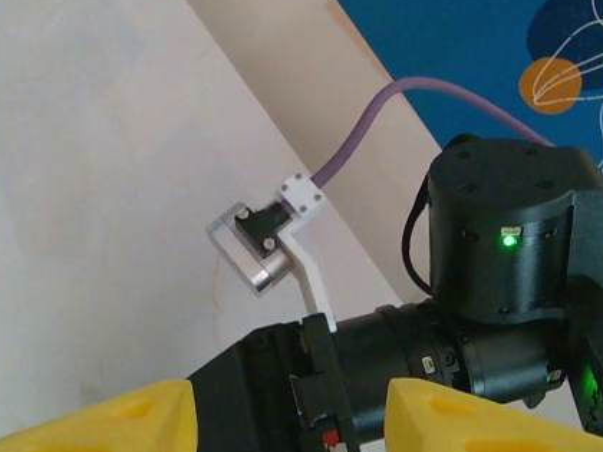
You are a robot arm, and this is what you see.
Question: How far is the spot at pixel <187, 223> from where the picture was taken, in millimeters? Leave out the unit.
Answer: 441

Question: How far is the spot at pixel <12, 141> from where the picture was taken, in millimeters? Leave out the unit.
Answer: 347

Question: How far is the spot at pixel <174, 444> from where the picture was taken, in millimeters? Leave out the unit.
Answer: 81

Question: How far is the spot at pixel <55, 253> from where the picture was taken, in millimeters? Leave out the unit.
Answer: 332

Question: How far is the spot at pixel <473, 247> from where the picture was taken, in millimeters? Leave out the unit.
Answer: 218

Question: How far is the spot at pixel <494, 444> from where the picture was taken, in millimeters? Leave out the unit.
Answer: 73

